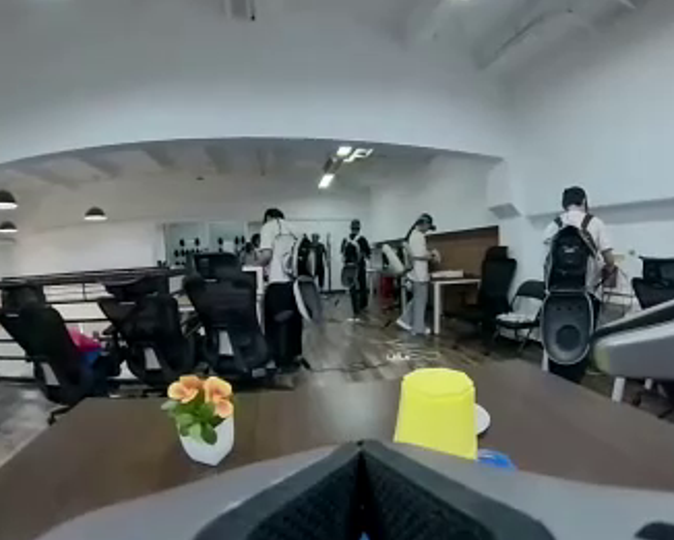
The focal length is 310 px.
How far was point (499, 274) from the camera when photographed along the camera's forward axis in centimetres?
312.3

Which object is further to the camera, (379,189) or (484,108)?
(379,189)

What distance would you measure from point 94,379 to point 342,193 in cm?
424.4

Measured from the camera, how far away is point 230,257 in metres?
1.79

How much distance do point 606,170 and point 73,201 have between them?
631.8cm

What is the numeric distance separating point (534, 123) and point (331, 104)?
198.5 centimetres

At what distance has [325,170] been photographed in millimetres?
4754

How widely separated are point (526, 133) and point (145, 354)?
12.427 ft

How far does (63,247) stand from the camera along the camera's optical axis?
3.75 metres

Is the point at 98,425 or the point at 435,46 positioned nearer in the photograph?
the point at 98,425

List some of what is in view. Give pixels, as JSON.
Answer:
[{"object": "yellow cup", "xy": [435, 412]}]

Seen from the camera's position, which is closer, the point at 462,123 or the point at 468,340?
the point at 462,123

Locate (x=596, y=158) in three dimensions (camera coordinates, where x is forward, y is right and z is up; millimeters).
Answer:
(2008, 2094, 939)

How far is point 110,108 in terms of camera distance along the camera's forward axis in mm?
2258

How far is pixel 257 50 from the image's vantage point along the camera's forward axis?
2464 mm

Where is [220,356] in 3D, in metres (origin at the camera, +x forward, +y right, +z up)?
(1.910, -0.757, -0.555)

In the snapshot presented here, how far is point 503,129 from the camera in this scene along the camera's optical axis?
2938 mm

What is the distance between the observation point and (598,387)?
1842 mm
